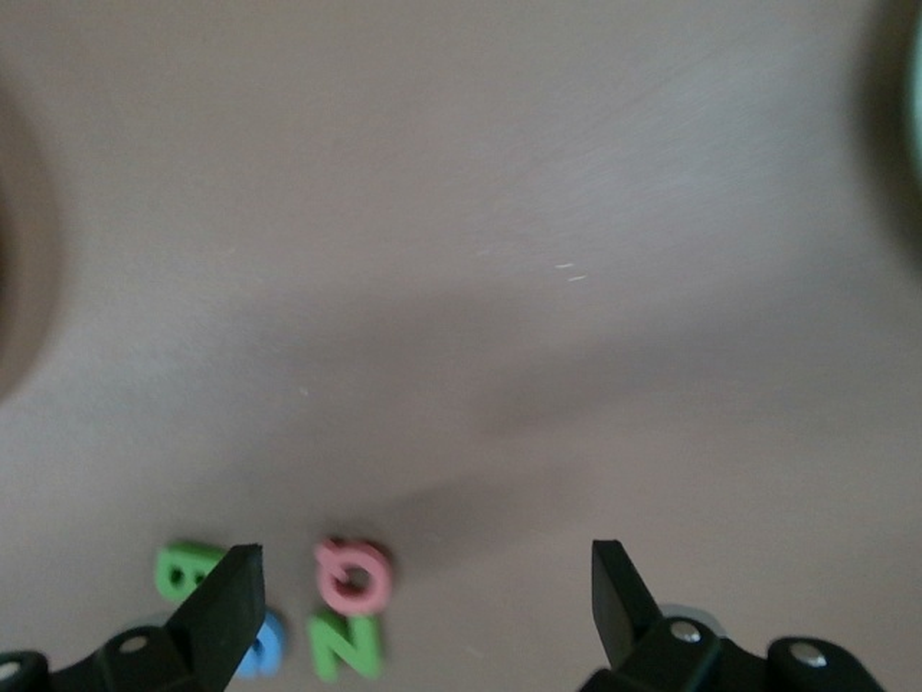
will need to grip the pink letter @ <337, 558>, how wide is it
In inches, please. roughly 1.4 in
